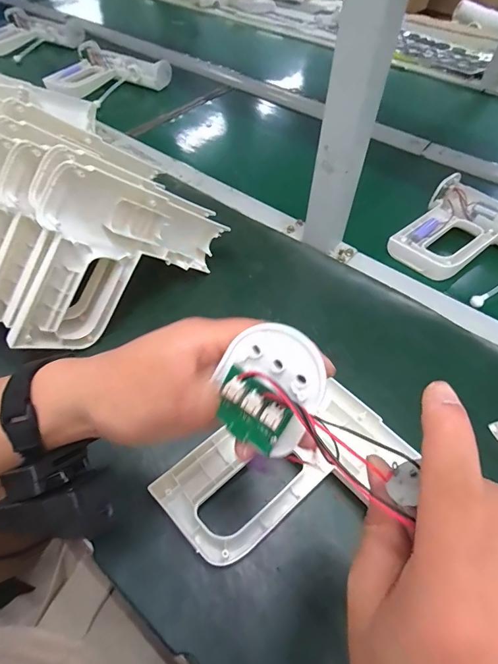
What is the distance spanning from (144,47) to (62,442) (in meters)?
1.177

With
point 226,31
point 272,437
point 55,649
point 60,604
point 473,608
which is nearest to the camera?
point 473,608

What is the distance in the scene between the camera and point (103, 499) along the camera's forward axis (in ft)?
0.690

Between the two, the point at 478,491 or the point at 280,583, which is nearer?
the point at 478,491

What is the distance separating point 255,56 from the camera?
4.845ft

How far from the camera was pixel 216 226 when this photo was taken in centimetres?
44.4

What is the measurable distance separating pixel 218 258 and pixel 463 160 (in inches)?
19.36

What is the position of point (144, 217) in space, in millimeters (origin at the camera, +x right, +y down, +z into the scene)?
(-112, -123, 392)

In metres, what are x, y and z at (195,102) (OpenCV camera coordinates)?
(-0.113, -0.489, 0.767)

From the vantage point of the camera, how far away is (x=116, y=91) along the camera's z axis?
77.6 cm

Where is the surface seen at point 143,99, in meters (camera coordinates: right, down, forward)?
(-0.235, -0.521, 0.803)

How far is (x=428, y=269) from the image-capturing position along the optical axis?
18.78 inches

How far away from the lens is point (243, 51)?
1.442 metres

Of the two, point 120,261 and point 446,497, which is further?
point 120,261

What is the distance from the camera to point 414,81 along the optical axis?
0.877 meters

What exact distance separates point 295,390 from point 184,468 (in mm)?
189

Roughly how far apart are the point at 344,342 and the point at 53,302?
326 millimetres

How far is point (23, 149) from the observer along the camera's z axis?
32.6 centimetres

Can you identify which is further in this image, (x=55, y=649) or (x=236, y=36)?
(x=236, y=36)

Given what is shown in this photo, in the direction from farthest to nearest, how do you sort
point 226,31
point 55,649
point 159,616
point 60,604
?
1. point 226,31
2. point 60,604
3. point 55,649
4. point 159,616

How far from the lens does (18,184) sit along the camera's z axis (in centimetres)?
35.4

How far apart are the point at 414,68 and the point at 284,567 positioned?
3.583 ft

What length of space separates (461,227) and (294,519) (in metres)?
0.437
